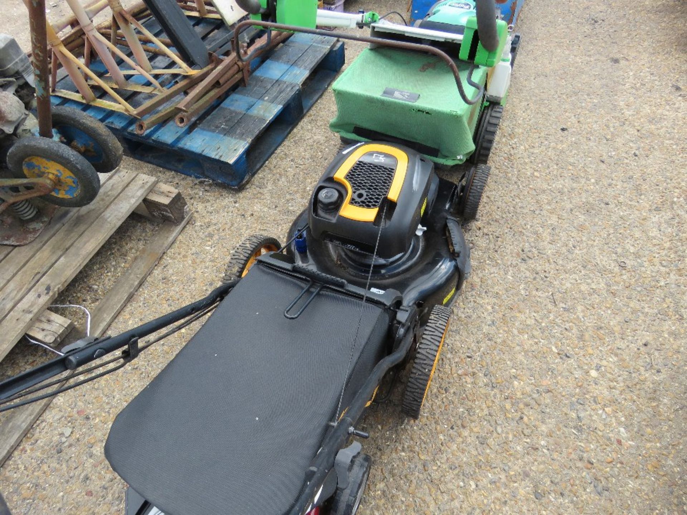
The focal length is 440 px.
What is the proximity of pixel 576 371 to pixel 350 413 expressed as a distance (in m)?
1.36

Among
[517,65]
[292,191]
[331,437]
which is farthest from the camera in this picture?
[517,65]

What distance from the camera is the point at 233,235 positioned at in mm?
2611

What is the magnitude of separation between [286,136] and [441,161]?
1382mm

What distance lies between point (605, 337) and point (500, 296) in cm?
52

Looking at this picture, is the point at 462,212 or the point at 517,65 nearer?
the point at 462,212

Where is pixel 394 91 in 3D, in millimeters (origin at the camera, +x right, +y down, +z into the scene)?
(246, -799, 2098)

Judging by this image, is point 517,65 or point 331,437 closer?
point 331,437

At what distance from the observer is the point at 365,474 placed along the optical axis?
1.51 metres

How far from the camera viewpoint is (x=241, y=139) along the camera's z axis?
2.75m

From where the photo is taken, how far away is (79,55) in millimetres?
3350

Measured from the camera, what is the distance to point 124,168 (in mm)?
3021

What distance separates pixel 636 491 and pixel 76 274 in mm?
2695

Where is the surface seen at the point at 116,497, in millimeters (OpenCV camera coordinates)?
(-894, 947, 1726)

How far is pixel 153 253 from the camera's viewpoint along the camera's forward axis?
2.49 meters

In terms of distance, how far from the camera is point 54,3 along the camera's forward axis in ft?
16.1

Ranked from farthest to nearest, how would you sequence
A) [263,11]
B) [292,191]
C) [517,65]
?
[517,65], [292,191], [263,11]

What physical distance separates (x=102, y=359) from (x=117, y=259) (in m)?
0.60

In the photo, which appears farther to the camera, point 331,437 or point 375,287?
point 375,287

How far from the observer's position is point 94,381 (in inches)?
80.7

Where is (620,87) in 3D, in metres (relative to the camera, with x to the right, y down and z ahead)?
(2.24, -1.38, 3.55)

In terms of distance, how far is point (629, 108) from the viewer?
11.0ft

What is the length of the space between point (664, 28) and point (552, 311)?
3.71m
